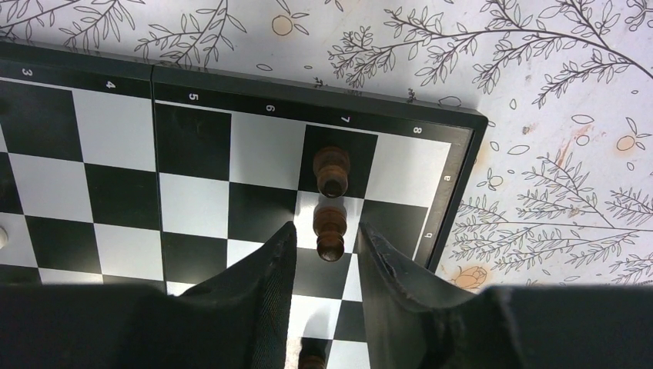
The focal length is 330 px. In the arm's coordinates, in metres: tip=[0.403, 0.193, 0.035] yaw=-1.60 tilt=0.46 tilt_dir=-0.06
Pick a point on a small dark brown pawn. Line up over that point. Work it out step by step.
Small dark brown pawn: at (330, 223)
Where the gripper would land: (327, 229)
Offset right in the picture: about 0.002 m
Offset up in the picture: about 0.002 m
Picture right, in the arm's axes = (cos(yaw), sin(yaw)) = (cos(-1.60), sin(-1.60)) = (-0.029, -1.000)
Picture up, in the arm's axes = (-sin(yaw), cos(yaw)) = (1.000, -0.029)
Move = offset right * picture right + offset up * picture up = 0.002 * (-0.029, -1.000) + 0.002 * (1.000, -0.029) = (0.002, -0.002) m
Target = tip + move = (0.403, 0.193) + (0.002, -0.002) = (0.405, 0.191) m
Length of the move = sqrt(0.002^2 + (-0.002)^2) = 0.003 m
Lined up before the move (within 0.02 m)? 0.003 < 0.02, so yes
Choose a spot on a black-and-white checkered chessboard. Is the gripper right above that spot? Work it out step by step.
Black-and-white checkered chessboard: at (192, 147)
Where the gripper would land: (327, 229)
Offset right in the picture: about -0.058 m
Offset up in the picture: about 0.035 m
Picture right, in the arm's axes = (cos(yaw), sin(yaw)) = (cos(-1.60), sin(-1.60)) = (-0.029, -1.000)
Picture up, in the arm's axes = (-sin(yaw), cos(yaw)) = (1.000, -0.029)
Move = offset right * picture right + offset up * picture up = -0.058 * (-0.029, -1.000) + 0.035 * (1.000, -0.029) = (0.037, 0.057) m
Target = tip + move = (0.403, 0.193) + (0.037, 0.057) = (0.440, 0.250) m
Length of the move = sqrt(0.037^2 + 0.057^2) = 0.068 m
Lined up (within 0.02 m)? 0.068 >= 0.02, so no
